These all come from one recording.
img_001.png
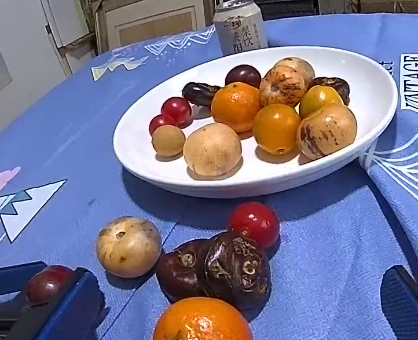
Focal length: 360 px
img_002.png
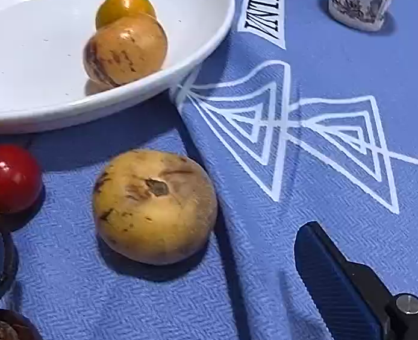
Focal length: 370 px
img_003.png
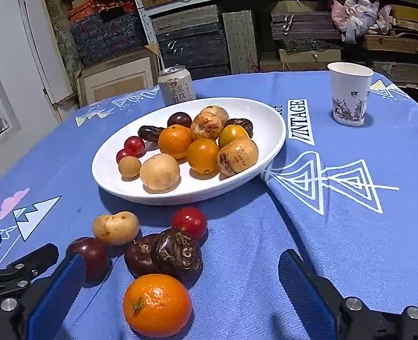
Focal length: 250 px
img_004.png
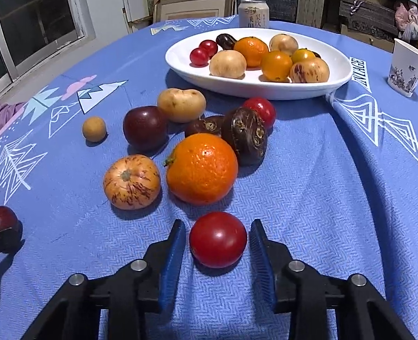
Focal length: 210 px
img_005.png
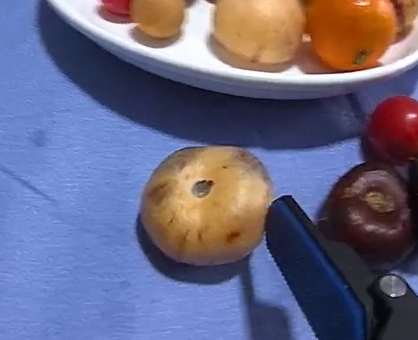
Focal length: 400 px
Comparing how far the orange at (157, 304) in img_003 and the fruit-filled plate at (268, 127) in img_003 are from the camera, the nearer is the orange.
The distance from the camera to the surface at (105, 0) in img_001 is 1514 mm.
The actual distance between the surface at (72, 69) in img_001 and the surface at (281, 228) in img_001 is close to 1615 mm.
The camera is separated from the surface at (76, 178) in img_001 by 351 mm.
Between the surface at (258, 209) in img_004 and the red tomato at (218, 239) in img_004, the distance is 45 mm.
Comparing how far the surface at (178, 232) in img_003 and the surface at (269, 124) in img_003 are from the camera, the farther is the surface at (269, 124) in img_003.
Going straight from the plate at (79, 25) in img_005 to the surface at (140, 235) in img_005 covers 92 mm.
